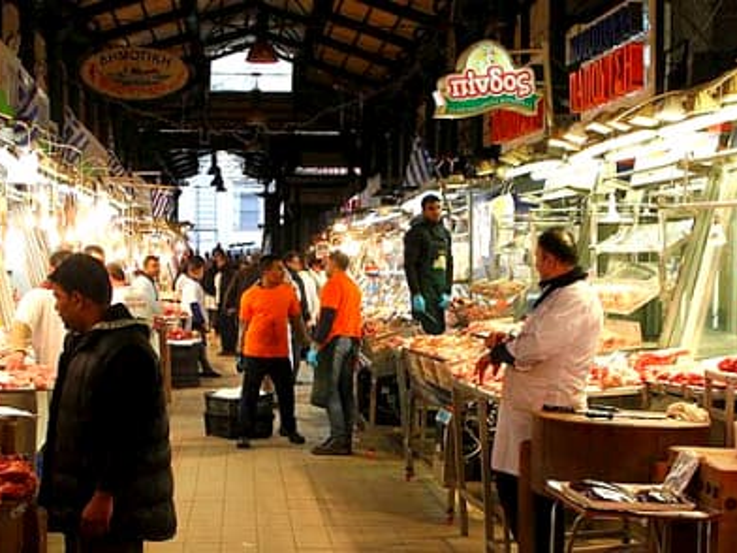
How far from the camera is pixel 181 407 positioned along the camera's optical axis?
1823cm

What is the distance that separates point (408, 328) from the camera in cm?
1570

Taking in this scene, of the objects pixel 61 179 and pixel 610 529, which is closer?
pixel 610 529

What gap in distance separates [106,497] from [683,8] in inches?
396

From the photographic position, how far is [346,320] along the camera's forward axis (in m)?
14.5

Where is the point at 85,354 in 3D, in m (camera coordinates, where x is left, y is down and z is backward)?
(1.07, 0.30, -5.52)

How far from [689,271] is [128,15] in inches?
604

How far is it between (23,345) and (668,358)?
4.60m

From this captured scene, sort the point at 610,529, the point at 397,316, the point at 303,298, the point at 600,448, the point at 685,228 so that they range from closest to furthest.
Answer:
the point at 600,448 → the point at 610,529 → the point at 685,228 → the point at 397,316 → the point at 303,298

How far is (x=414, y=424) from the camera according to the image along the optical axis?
1337 centimetres

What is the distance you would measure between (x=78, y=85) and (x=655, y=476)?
66.6 feet

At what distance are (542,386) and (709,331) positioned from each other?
3.86 metres

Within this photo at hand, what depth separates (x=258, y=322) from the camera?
47.4 ft

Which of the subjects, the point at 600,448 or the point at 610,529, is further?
the point at 610,529

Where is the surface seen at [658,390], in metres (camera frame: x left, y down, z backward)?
(-1.82, 0.71, -9.08)

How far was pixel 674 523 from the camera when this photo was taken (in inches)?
247

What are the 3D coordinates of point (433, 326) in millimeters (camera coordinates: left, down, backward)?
(-681, 523, -15267)

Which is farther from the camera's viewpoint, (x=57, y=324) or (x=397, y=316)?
(x=397, y=316)

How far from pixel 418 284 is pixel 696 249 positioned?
451 centimetres

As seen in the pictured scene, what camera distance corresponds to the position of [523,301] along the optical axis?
1502cm

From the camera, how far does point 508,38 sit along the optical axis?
1892cm

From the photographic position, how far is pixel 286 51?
31976mm

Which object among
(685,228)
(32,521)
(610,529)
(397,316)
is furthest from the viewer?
(397,316)
